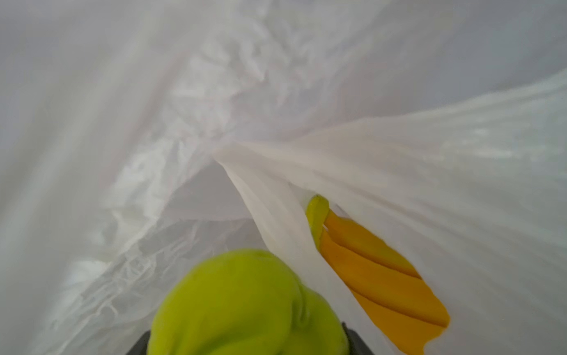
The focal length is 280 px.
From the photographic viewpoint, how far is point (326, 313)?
3.57 inches

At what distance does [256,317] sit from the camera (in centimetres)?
7.8

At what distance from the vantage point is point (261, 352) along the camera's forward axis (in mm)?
72

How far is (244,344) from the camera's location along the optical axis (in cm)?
7.2

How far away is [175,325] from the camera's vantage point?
0.07 meters

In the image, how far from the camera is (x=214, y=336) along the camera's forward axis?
72 millimetres

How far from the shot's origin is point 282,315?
0.265 feet
